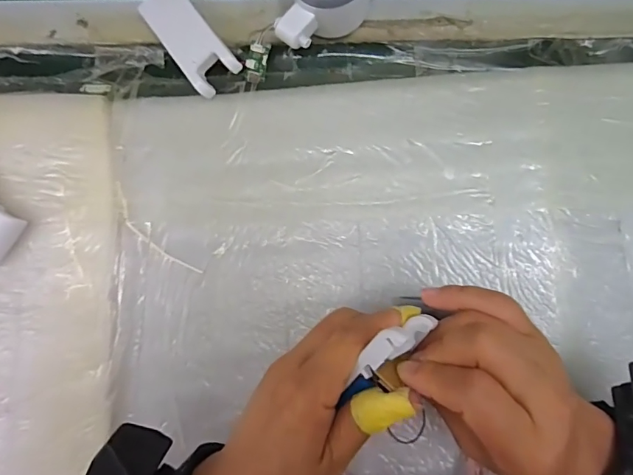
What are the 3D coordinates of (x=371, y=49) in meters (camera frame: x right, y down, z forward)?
(0.045, -0.154, 0.344)

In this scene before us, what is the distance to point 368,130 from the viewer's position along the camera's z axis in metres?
0.332

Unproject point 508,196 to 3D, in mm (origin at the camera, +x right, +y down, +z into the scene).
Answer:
(147, -31, 320)

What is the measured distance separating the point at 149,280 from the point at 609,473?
316 millimetres

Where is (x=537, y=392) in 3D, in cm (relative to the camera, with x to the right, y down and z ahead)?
(10.1, 7.0, 19.7)

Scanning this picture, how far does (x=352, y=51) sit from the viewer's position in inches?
13.58

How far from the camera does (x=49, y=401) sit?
1.110 feet

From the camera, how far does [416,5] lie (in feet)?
1.131

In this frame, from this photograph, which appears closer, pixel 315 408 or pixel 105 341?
pixel 315 408

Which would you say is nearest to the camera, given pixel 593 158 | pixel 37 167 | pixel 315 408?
pixel 315 408

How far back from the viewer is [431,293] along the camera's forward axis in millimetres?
241

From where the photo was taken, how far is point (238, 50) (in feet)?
1.162

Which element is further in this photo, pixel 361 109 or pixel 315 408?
pixel 361 109

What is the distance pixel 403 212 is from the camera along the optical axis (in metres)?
0.330

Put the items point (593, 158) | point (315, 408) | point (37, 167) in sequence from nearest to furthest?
point (315, 408), point (593, 158), point (37, 167)

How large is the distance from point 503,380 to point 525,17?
0.961 ft

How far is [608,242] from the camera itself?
0.310m

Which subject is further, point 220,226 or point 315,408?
point 220,226

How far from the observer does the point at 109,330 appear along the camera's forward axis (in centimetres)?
34.2

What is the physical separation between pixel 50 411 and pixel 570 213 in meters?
0.398

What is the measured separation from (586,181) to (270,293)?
25.6 cm

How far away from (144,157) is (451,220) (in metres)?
0.242

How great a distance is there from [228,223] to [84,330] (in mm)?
124
